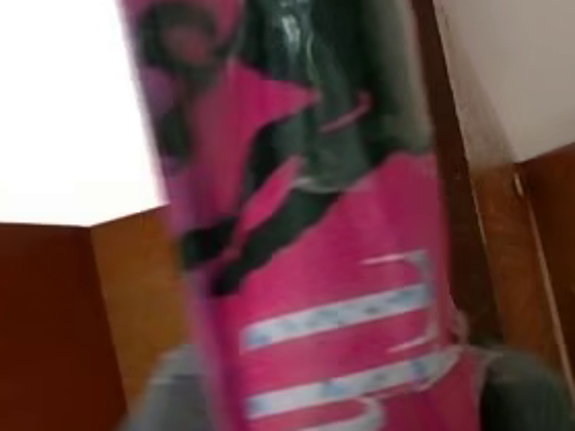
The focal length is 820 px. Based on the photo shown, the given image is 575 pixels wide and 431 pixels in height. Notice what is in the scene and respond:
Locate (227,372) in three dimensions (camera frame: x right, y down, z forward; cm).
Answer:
(-0.5, 1.3, 6.4)

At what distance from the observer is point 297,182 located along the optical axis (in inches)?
2.47

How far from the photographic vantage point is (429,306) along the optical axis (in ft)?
0.208

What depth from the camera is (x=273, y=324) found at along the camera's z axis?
62 millimetres

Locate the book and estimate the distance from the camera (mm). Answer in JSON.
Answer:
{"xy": [314, 291], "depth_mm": 62}

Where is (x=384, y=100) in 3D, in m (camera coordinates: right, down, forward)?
(0.007, -0.009, 0.064)

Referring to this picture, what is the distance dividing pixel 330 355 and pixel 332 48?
0.077 ft

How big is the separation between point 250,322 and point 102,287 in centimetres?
22.9

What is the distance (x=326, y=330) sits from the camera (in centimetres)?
6.1

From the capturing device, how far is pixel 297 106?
63 millimetres

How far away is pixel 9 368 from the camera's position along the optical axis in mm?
231

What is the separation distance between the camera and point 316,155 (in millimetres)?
63

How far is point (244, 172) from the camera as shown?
64mm

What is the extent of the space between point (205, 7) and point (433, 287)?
0.028m
